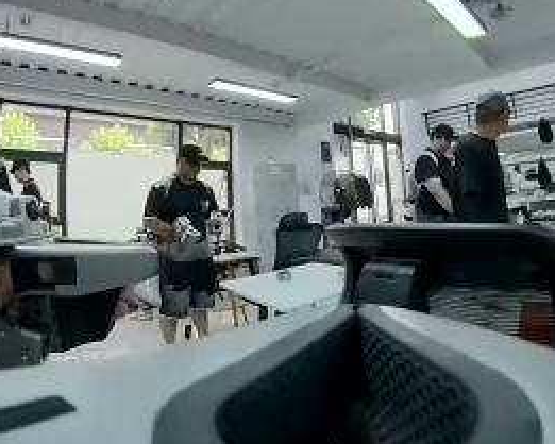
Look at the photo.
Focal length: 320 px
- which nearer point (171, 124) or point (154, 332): Point (154, 332).
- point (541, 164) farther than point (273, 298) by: 2.9 feet.
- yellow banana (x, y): No yellow banana in this image.
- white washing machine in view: N.
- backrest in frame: Y.
